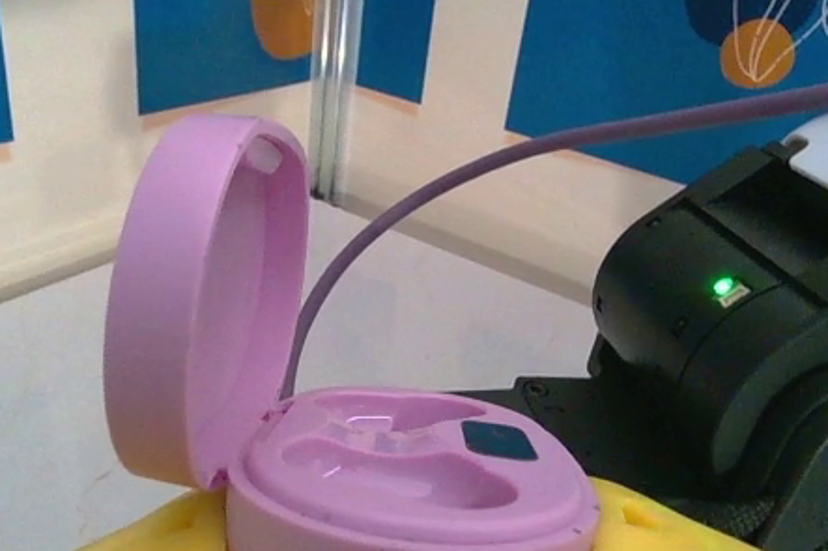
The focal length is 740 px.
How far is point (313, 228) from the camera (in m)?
0.82
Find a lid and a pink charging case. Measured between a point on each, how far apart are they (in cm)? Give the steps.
Lid: at (197, 189), depth ≈ 7.3 cm
Pink charging case: at (412, 529), depth ≈ 6.5 cm
Gap in the image plane ≈ 3.7 cm
Depth gap = 7.3 − 6.5 = 0.8 cm
Distance = √(gap in the image plane² + depth gap²) = √(3.7² + 0.8²) = 3.8 cm
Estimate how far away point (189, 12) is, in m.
0.72
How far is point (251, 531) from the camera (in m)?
0.07
